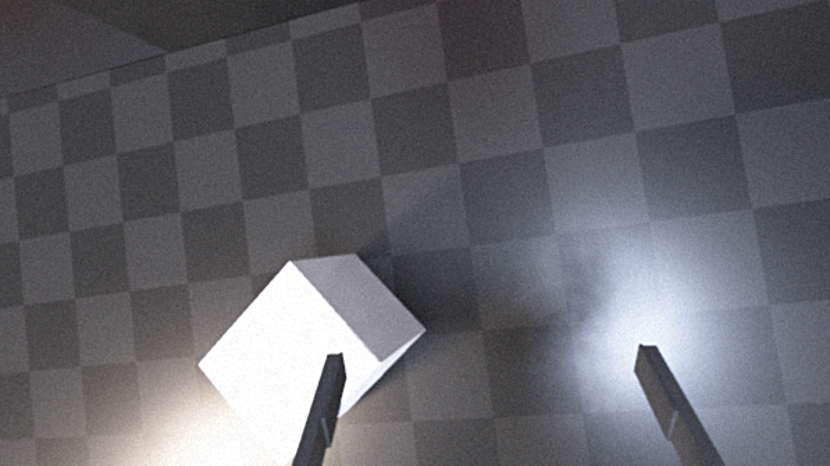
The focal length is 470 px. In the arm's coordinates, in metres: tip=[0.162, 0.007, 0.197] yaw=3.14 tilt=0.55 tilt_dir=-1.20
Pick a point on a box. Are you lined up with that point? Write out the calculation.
Box: at (298, 342)
Spot straight below the gripper: (521, 301)
Gap right in the image ≈ -0.093 m
Gap up in the image ≈ -0.008 m
Image right, in the arm's axes = (cos(yaw), sin(yaw)) = (cos(3.14), sin(3.14)) = (-1.000, 0.002)
Image up, in the arm's axes = (-sin(yaw), cos(yaw)) = (-0.002, -1.000)
Move = gap right × image right + gap up × image up = -0.093 × (-1.000, 0.002) + (-0.008) × (-0.002, -1.000) = (0.093, 0.008) m
Goal = tip + move = (0.162, 0.007) + (0.093, 0.008) = (0.255, 0.015) m
Distance to move = √(0.093² + 0.008²) = 0.093 m
Lined up (within 0.02 m)? 0.093 ≥ 0.02, so no
